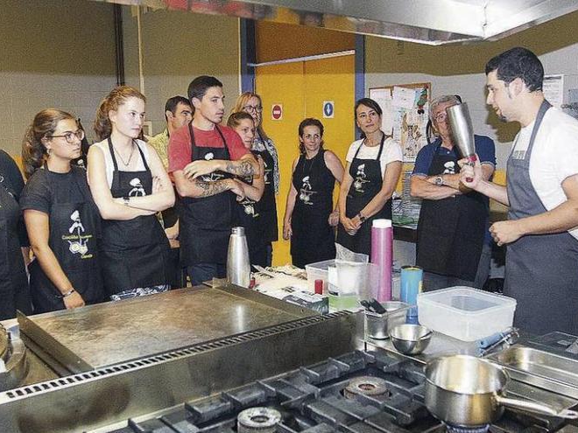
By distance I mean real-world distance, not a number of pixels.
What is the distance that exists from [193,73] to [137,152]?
3.42 metres

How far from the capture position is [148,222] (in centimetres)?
280

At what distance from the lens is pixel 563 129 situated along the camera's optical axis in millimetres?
2180

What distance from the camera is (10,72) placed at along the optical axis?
5.94m

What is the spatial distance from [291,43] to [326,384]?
14.2ft

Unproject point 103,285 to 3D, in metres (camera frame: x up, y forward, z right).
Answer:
(-0.32, 2.77, -0.85)

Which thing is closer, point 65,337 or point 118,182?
point 65,337

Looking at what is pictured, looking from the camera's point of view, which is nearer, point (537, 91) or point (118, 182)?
point (537, 91)

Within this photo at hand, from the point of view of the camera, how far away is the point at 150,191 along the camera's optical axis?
2846 mm

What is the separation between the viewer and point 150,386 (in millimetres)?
1206

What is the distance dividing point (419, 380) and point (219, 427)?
0.46 metres

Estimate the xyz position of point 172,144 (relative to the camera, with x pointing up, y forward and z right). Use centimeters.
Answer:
(39, 329, -63)

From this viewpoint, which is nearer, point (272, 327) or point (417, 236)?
point (272, 327)

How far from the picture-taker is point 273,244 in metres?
5.66

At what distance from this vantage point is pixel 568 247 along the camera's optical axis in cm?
221

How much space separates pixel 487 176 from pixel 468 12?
5.81 feet

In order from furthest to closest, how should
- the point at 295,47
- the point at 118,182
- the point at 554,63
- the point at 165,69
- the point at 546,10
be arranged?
the point at 165,69
the point at 295,47
the point at 554,63
the point at 118,182
the point at 546,10

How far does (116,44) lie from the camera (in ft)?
21.9

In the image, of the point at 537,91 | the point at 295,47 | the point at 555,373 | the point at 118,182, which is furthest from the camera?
the point at 295,47

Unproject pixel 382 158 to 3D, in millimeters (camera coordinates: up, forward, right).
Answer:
(379, 3925, 612)

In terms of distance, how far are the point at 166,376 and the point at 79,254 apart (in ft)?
5.17

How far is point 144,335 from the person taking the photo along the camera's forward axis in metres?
1.45

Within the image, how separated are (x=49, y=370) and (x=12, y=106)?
5300 mm
